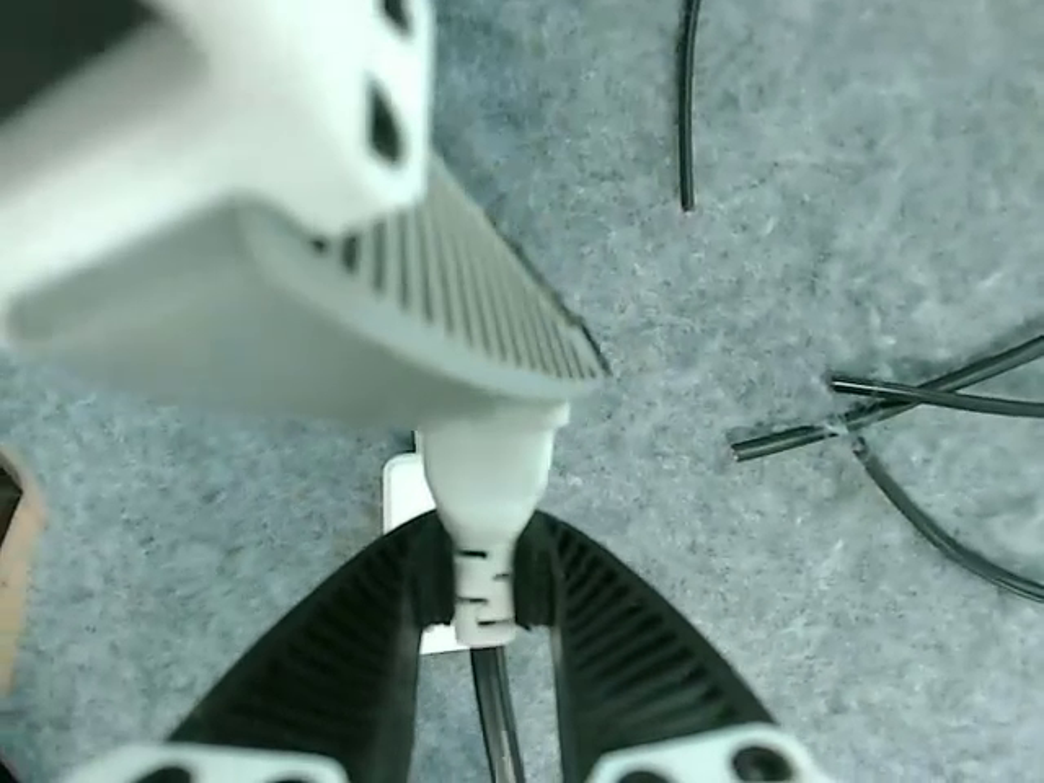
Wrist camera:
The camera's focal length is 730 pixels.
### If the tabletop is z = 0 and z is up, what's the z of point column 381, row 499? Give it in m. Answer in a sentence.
Its height is 0.000 meters.

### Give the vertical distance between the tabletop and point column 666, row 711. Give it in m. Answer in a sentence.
Its height is 0.115 meters.

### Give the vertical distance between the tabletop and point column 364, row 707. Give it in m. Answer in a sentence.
It's 0.110 meters up.

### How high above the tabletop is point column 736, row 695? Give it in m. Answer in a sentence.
It's 0.115 meters up.

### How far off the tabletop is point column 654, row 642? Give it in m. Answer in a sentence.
Its height is 0.105 meters.

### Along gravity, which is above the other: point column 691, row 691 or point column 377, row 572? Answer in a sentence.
Point column 691, row 691 is higher.

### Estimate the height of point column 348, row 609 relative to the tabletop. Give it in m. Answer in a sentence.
It's 0.095 meters up.

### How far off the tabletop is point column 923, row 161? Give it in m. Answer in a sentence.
Its height is 0.000 meters.

